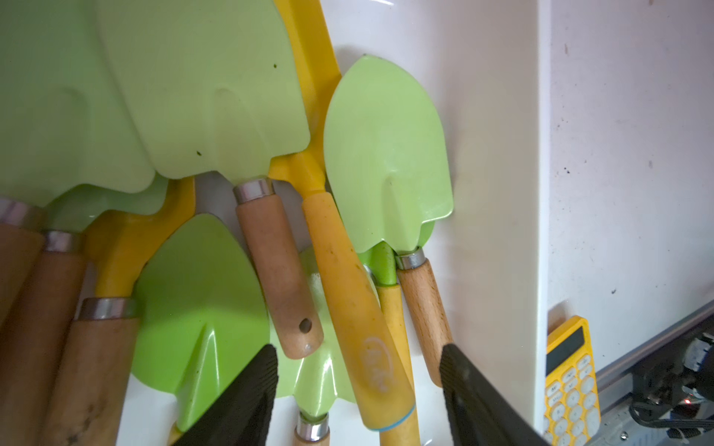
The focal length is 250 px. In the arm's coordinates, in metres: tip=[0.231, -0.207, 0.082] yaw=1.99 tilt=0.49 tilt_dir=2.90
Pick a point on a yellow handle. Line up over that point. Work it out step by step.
Yellow handle: at (348, 289)
Going straight down, the gripper lands at: (350, 344)
Error right in the picture ~ 0.001 m
Error up in the picture ~ 0.020 m
Picture right, in the arm's axes = (cos(yaw), sin(yaw)) = (cos(1.99), sin(1.99)) = (-0.407, 0.913)
Picture up, in the arm's axes = (-sin(yaw), cos(yaw)) = (-0.913, -0.407)
Move = error right * picture right + error up * picture up = 0.001 * (-0.407, 0.913) + 0.020 * (-0.913, -0.407) = (-0.019, -0.007) m
Goal = tip + move = (0.231, -0.207) + (-0.019, -0.007) = (0.212, -0.214) m
Distance to move = sqrt((-0.019)**2 + (-0.007)**2) = 0.02025 m
Lined up to begin with (within 0.02 m)? 0.02025 >= 0.02, so no
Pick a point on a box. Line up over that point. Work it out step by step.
Box: at (498, 173)
Going straight down, the gripper lands at: (350, 344)
Error right in the picture ~ 0.080 m
Error up in the picture ~ 0.069 m
Picture right, in the arm's axes = (cos(yaw), sin(yaw)) = (cos(1.99), sin(1.99)) = (-0.407, 0.913)
Picture up, in the arm's axes = (-sin(yaw), cos(yaw)) = (-0.913, -0.407)
Move = error right * picture right + error up * picture up = 0.080 * (-0.407, 0.913) + 0.069 * (-0.913, -0.407) = (-0.096, 0.045) m
Goal = tip + move = (0.231, -0.207) + (-0.096, 0.045) = (0.135, -0.162) m
Distance to move = sqrt((-0.096)**2 + 0.045**2) = 0.106 m
Lined up to begin with (within 0.02 m)? 0.106 >= 0.02, so no
